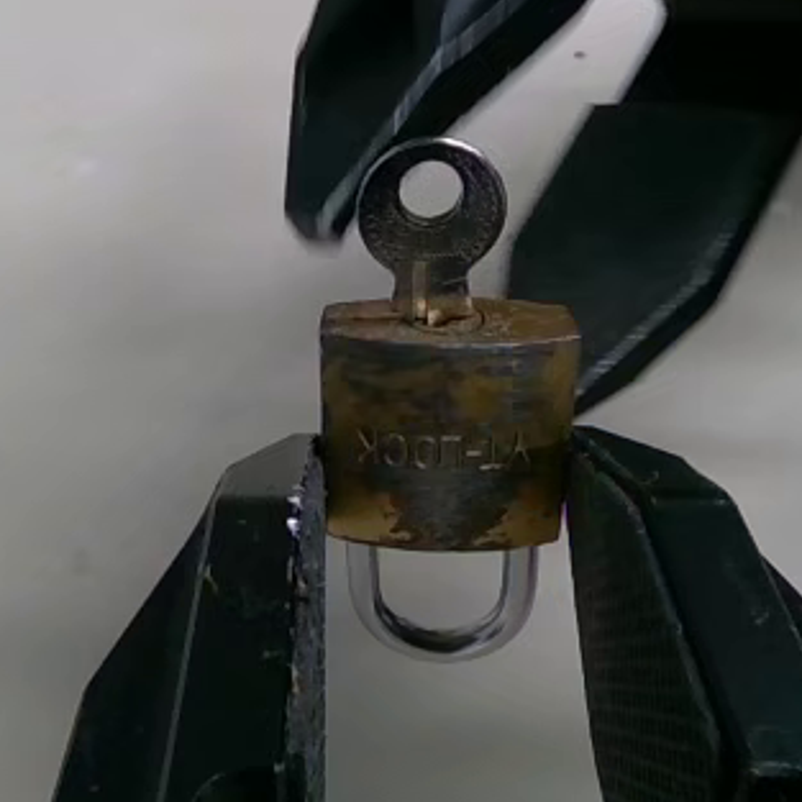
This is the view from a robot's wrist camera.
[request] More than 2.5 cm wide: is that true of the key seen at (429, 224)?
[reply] No
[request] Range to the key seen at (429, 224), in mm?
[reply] Roughly 94 mm
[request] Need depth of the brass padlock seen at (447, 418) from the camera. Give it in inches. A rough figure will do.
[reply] Roughly 4 in
